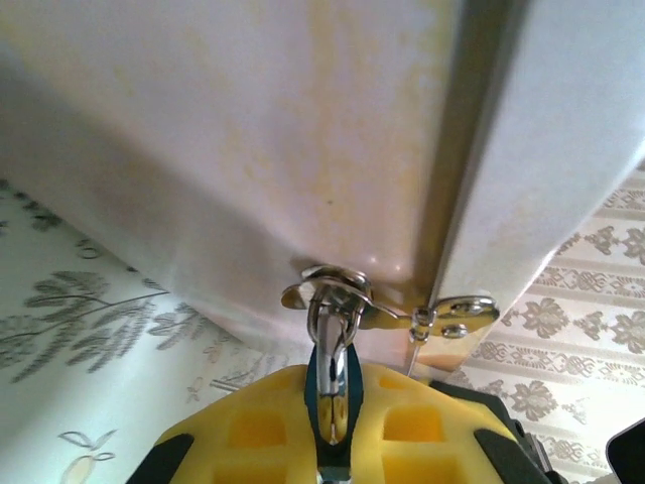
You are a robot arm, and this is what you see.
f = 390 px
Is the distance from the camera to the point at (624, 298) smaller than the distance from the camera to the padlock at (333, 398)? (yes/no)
No

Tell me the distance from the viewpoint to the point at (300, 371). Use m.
0.087 m

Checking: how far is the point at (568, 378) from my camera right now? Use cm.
64.4 cm

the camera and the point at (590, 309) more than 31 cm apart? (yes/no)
Yes

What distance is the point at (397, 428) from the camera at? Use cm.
7.2 cm

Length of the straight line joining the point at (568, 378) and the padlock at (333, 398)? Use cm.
72.6 cm

